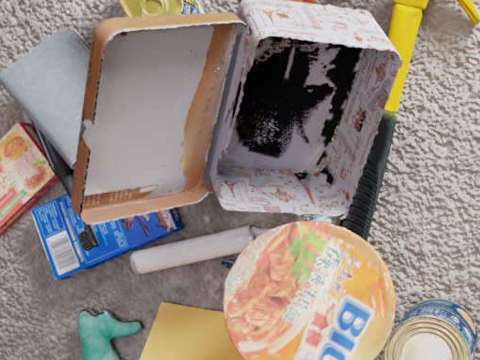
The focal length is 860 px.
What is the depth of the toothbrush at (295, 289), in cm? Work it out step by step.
Opposite edges: (223, 297), (391, 280)
True size across the view ≈ 17.1 cm
Apparent size = √((391 − 223)² + (297 − 280)²) = 169 px
Depth = focal length × true size / apparent size = 860 × 17.1 / 169 = 87.0 cm
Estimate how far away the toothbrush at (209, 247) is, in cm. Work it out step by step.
Opposite edges: (130, 261), (271, 229)
True size across the view ≈ 15.0 cm
Apparent size = √((271 − 130)² + (261 − 229)²) = 145 px
Depth = focal length × true size / apparent size = 860 × 15.0 / 145 = 89.0 cm
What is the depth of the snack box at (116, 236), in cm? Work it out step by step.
Opposite edges: (48, 263), (177, 210)
True size across the view ≈ 15.1 cm
Apparent size = √((177 − 48)² + (263 − 210)²) = 139 px
Depth = focal length × true size / apparent size = 860 × 15.1 / 139 = 93.4 cm
